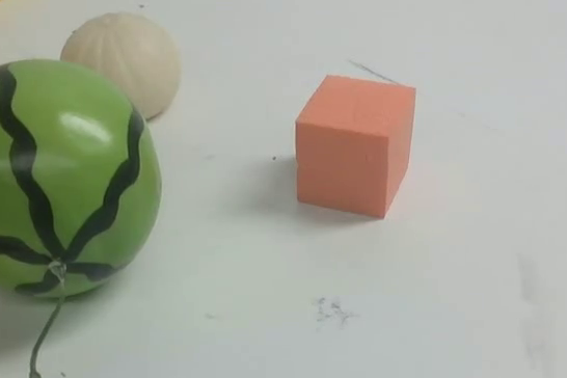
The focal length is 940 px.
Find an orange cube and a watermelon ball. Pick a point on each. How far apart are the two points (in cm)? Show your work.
Orange cube: at (353, 122), depth ~ 32.4 cm
Watermelon ball: at (45, 179), depth ~ 27.2 cm
Gap in the image plane ~ 10.0 cm
Depth gap = 32.4 - 27.2 = 5.2 cm
Distance = sqrt(gap in the image plane**2 + depth gap**2) = sqrt(10.0**2 + 5.2**2) = 11.3 cm
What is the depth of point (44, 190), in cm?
27.3
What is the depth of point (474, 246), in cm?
32.1
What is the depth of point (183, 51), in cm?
44.1
